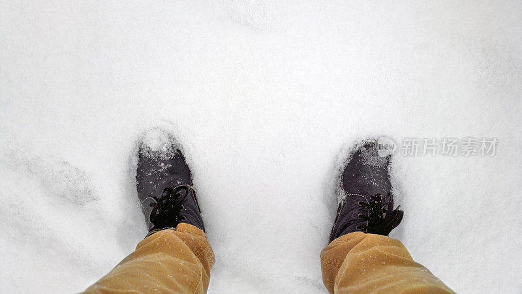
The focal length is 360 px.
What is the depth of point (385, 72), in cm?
68.2
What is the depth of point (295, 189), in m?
0.70
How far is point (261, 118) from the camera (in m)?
0.69
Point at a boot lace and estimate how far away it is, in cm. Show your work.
Pixel: (380, 216)
Edges: (357, 225), (403, 211)
Size in pixels = √((403 - 357)² + (225 - 211)²) = 48 px
Real size ≈ 8.2 cm
Depth = focal length × real size / size in pixels = 360 × 8.2 / 48 = 61.5 cm
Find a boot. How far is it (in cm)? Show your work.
Pixel: (166, 184)
Edges: (153, 130), (175, 227)
Size in pixels = √((175 - 153)² + (227 - 130)²) = 99 px
Real size ≈ 19.3 cm
Depth = focal length × real size / size in pixels = 360 × 19.3 / 99 = 70.2 cm
